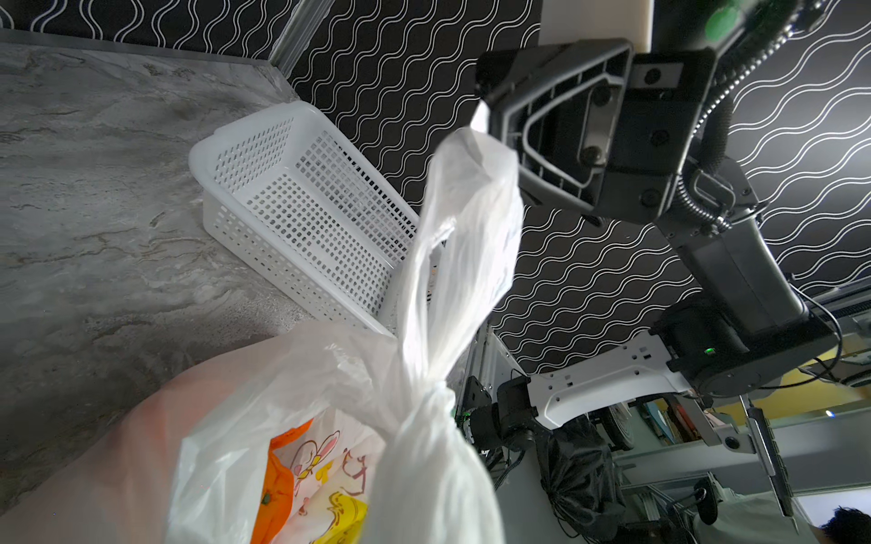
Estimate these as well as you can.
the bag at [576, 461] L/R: Right.
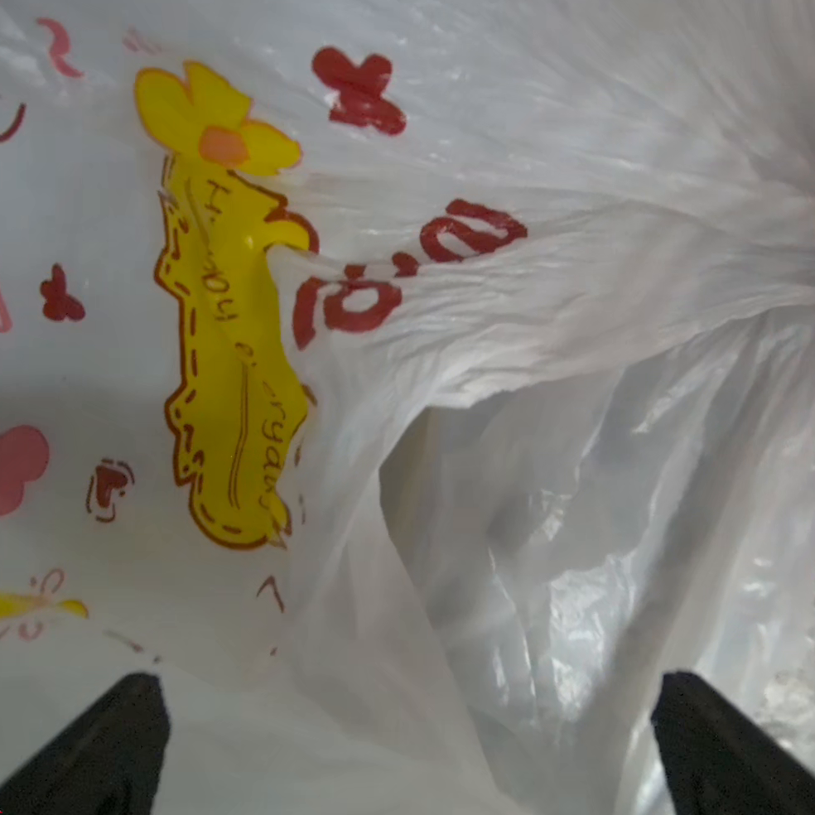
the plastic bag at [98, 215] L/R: Left.
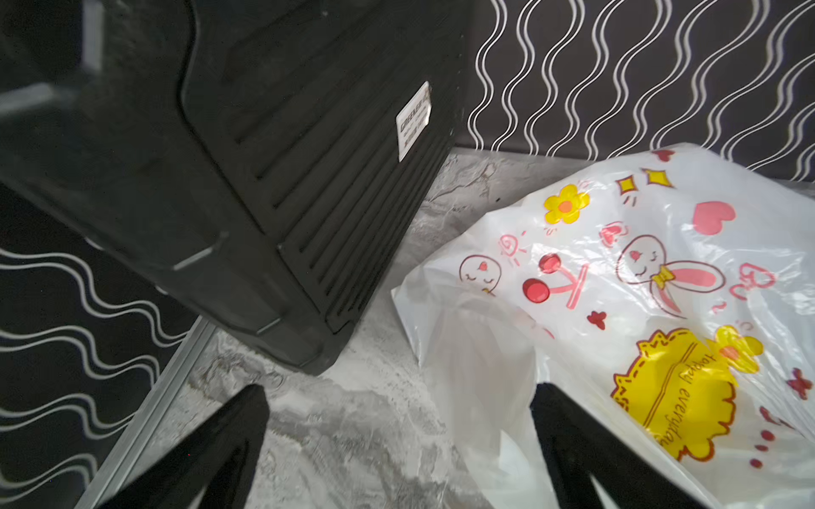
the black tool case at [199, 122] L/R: Left.
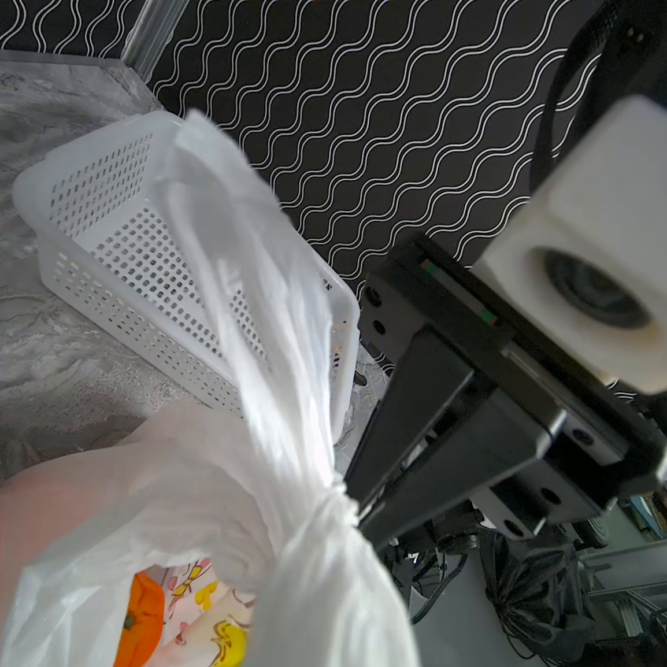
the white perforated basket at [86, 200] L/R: Left.
